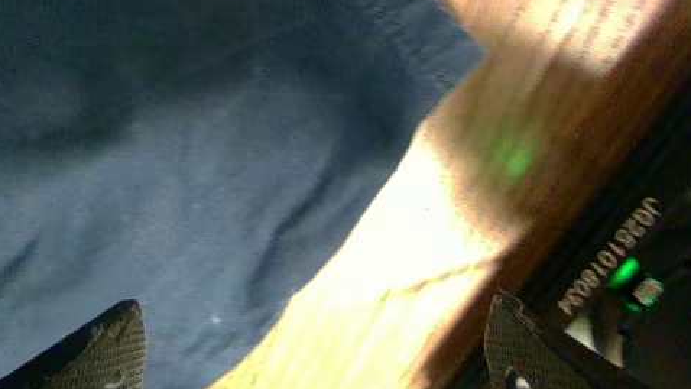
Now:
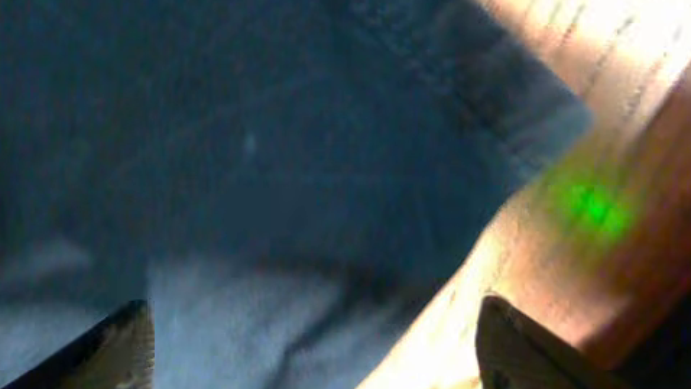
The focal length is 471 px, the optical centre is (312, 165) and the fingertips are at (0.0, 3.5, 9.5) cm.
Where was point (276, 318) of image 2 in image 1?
[269, 203]
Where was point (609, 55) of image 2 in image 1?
[509, 30]
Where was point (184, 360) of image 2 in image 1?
[199, 239]
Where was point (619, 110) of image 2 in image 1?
[518, 71]
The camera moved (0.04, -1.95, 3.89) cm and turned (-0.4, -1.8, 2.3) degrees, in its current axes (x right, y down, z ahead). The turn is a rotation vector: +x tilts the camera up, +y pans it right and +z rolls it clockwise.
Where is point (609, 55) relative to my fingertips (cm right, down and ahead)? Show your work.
In image 1: (509, 30)
Lens distortion: small
Without the rotation = (509, 30) rotated by (0.4, 1.8, -2.3) degrees = (521, 16)
Disparity in x = 521 - 609 = -88 px
Pixels from centre = 521 - 312 = 209 px
Depth = (focal length * move right - pixels from centre * move ahead) / disparity = (471 * 0.04 - 209 * 3.89) / (-88) = (18.84 - 813.01) / (-88) = -794.17 / (-88) = 9.0 cm
Right of the camera = (x - centre x) * depth / focal length = (609 - 312) * 9.0 / 471 = 5.7 cm
Down from the camera = (y - centre y) * depth / focal length = (55 - 165) * 9.0 / 471 = -2.1 cm
Offset = (right, down, depth) - fingertips = (5.7, -2.1, 9.0) - (0.0, 3.5, 9.5) = (5.7, -5.6, -0.5) cm
Between the fingers? no
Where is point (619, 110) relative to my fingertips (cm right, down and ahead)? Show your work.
In image 1: (518, 71)
Lens distortion: small
Without the rotation = (518, 71) rotated by (0.4, 1.8, -2.3) degrees = (532, 58)
Disparity in x = 532 - 619 = -87 px
Pixels from centre = 532 - 312 = 220 px
Depth = (focal length * move right - pixels from centre * move ahead) / disparity = (471 * 0.04 - 220 * 3.89) / (-87) = (18.84 - 855.8) / (-87) = -836.96 / (-87) = 9.6 cm
Right of the camera = (x - centre x) * depth / focal length = (619 - 312) * 9.6 / 471 = 6.3 cm
Down from the camera = (y - centre y) * depth / focal length = (110 - 165) * 9.6 / 471 = -1.1 cm
Offset = (right, down, depth) - fingertips = (6.3, -1.1, 9.6) - (0.0, 3.5, 9.5) = (6.3, -4.6, 0.1) cm
Between the fingers? no
